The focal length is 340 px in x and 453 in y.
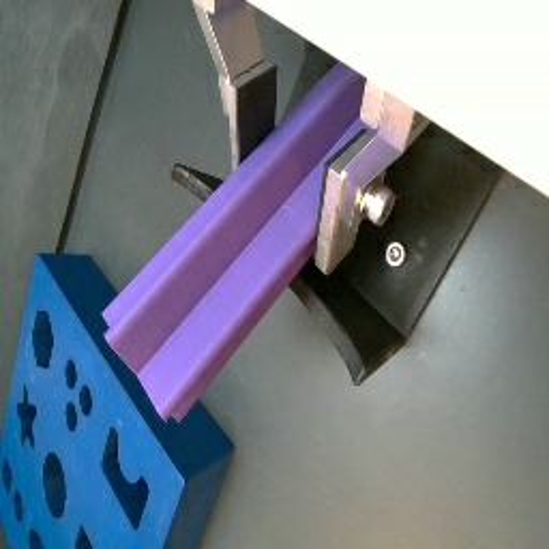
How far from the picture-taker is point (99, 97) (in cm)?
33.3

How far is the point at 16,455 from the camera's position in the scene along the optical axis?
336 millimetres

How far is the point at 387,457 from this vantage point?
0.185 meters

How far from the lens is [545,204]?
5.79 inches

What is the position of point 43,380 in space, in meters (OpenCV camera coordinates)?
(-0.204, 0.071, 0.302)

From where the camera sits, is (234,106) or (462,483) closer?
(234,106)

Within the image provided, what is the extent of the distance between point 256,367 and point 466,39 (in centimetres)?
19.6

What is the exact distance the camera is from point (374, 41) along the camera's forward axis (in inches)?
2.84

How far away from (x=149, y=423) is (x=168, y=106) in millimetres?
192

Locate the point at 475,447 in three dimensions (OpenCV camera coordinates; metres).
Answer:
(0.101, 0.062, 0.162)

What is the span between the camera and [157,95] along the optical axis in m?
0.291

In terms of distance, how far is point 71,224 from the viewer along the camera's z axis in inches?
14.58

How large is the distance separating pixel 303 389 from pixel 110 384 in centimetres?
14.1

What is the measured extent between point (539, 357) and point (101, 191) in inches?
14.09

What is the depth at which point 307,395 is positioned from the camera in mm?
212

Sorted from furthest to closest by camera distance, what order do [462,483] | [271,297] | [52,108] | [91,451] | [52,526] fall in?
1. [52,108]
2. [52,526]
3. [91,451]
4. [462,483]
5. [271,297]

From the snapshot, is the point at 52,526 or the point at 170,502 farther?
the point at 52,526

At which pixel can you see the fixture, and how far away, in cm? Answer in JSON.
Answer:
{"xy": [408, 258], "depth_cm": 17.2}
